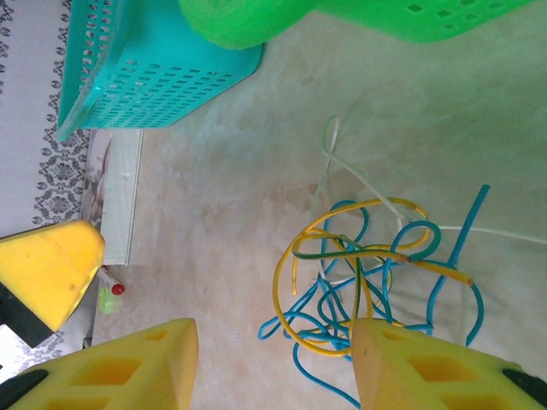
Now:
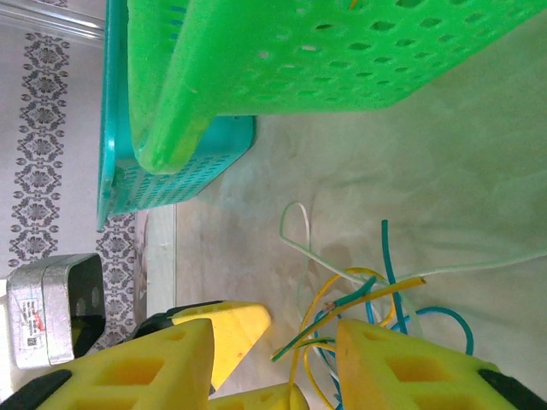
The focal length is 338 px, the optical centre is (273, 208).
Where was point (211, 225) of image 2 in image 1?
[190, 154]
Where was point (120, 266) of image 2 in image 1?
[65, 196]
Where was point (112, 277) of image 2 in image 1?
[55, 205]
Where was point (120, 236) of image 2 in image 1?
[69, 163]
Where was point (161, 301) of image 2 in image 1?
[115, 232]
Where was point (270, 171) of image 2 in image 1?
[276, 97]
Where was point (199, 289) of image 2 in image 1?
[166, 221]
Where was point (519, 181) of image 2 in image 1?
out of view
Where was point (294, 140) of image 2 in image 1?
[311, 66]
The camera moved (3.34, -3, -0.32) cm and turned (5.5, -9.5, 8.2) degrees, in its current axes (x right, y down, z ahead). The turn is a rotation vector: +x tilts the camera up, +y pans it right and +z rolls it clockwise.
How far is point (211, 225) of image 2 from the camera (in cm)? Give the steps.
Same point in image 1: (190, 154)
Lens distortion: small
Without the rotation = (190, 154) rotated by (-5.5, 9.5, -8.2) degrees = (244, 196)
Disparity in x = 244 - 211 = 33 px
Pixels from centre = 244 - 273 = -29 px
Depth = (focal length * move right - pixels from centre * move ahead) / disparity = (338 * 3.34 - (-29) * (-0.32)) / 33 = (1128.92 - 9.28) / 33 = 1119.64 / 33 = 33.9 cm
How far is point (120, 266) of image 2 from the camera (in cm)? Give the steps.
Same point in image 1: (65, 196)
Lens distortion: small
Without the rotation = (65, 196) rotated by (-5.5, 9.5, -8.2) degrees = (137, 252)
Disparity in x = 137 - 120 = 17 px
Pixels from centre = 137 - 273 = -136 px
Depth = (focal length * move right - pixels from centre * move ahead) / disparity = (338 * 3.34 - (-136) * (-0.32)) / 17 = (1128.92 - 43.52) / 17 = 1085.4 / 17 = 63.8 cm
